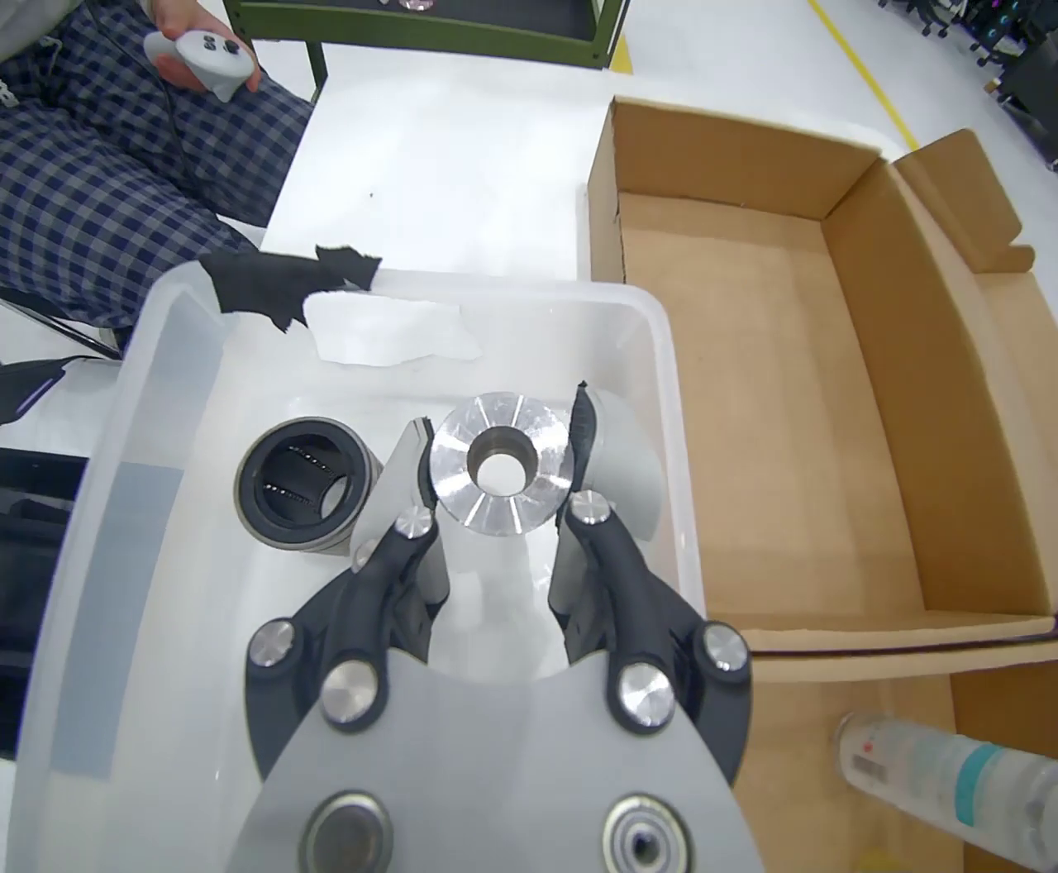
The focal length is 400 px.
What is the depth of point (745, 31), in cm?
176.6
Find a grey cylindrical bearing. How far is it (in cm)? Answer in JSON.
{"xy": [291, 487], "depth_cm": 17.5}
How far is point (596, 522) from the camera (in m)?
0.09
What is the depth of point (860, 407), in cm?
25.7
